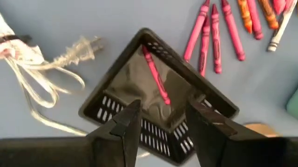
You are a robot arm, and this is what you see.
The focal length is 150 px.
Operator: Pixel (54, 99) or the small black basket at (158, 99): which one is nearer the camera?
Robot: pixel (54, 99)
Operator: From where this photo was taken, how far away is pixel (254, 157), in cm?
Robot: approximately 4.6 cm
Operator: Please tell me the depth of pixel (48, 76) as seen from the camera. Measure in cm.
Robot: approximately 18.9 cm
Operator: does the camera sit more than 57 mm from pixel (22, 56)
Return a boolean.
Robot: true
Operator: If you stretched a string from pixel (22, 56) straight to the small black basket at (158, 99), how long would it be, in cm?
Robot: approximately 16.4 cm
